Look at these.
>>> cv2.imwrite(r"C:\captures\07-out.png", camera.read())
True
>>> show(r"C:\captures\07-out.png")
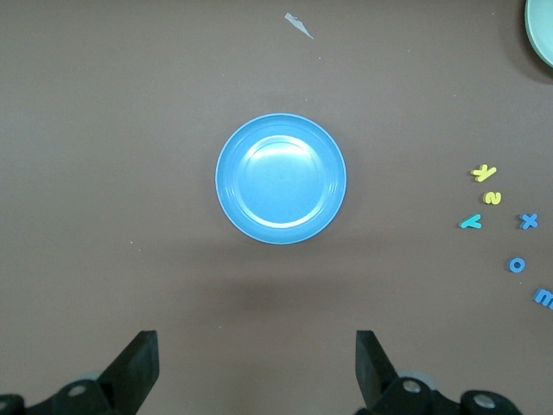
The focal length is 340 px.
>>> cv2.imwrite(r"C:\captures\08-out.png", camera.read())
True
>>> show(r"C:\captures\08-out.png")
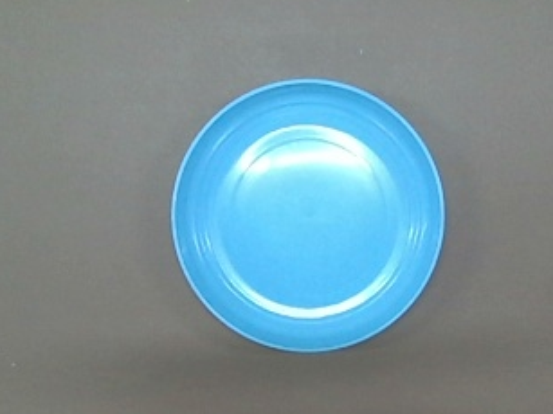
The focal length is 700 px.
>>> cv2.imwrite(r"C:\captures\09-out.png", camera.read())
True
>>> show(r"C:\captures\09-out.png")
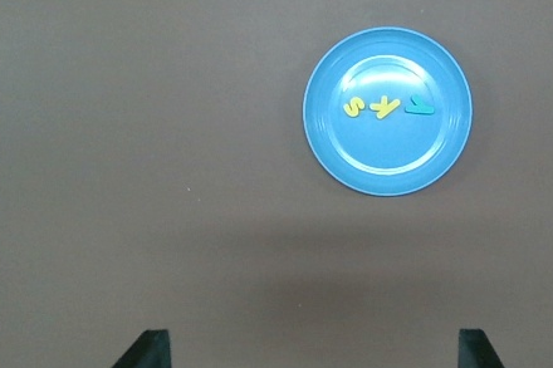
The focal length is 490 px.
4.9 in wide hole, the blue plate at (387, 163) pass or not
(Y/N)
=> N
